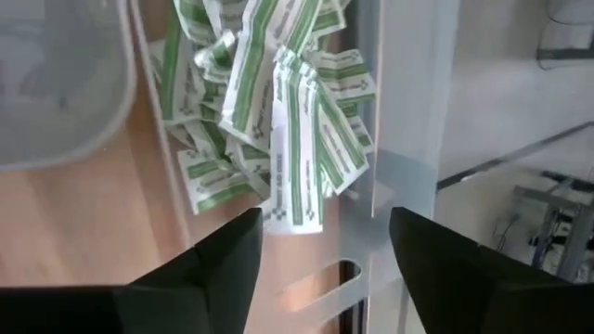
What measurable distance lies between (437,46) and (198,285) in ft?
0.51

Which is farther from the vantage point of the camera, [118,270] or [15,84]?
[118,270]

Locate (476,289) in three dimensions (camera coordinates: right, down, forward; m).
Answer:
(0.036, 0.025, 0.062)

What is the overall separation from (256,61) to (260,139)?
34 millimetres

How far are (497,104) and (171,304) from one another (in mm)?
2496

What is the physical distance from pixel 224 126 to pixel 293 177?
38 mm

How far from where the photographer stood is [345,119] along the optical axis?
0.553 ft

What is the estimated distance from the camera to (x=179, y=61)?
0.14 m

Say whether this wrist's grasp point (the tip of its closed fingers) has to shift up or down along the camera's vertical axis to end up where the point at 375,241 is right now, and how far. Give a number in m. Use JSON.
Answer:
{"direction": "down", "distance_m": 0.033}

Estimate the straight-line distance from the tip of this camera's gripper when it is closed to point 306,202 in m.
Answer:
0.03

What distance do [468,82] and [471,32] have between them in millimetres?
277

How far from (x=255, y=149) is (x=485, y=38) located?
7.007 feet

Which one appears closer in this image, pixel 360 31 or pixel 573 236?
pixel 360 31

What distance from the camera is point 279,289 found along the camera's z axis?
0.793ft

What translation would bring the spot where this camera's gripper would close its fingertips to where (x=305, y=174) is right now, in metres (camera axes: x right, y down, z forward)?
(-0.009, -0.015, 0.031)

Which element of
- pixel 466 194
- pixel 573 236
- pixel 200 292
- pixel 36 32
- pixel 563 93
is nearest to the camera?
pixel 200 292

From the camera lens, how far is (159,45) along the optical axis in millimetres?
138

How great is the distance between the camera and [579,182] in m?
2.65

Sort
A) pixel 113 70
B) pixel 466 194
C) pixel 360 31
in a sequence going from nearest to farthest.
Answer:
pixel 113 70, pixel 360 31, pixel 466 194

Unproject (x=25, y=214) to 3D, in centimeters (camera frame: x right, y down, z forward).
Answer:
(-13.0, 2.3, 14.0)

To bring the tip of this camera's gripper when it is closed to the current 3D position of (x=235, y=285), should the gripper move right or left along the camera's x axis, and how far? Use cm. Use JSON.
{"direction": "left", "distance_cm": 2.7}

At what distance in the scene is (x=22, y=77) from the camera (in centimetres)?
12.2

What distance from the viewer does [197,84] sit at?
5.57 inches

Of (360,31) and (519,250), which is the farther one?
(519,250)

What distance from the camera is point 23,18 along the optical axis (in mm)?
118

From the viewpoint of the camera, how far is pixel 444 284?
0.240 feet

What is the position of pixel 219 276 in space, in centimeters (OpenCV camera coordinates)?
(-1.8, 2.3, 6.4)
